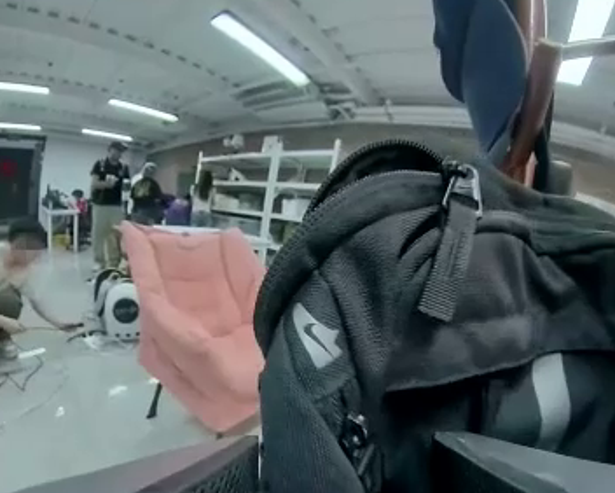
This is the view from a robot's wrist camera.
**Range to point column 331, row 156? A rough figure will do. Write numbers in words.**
Eleven feet.

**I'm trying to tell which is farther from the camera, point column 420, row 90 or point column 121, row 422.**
Point column 420, row 90.

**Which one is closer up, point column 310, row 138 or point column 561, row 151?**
Point column 561, row 151.

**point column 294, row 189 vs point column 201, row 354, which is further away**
Point column 294, row 189.

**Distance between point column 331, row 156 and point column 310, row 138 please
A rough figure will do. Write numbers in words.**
Three feet.

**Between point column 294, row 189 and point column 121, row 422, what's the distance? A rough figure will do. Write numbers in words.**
Eleven feet.

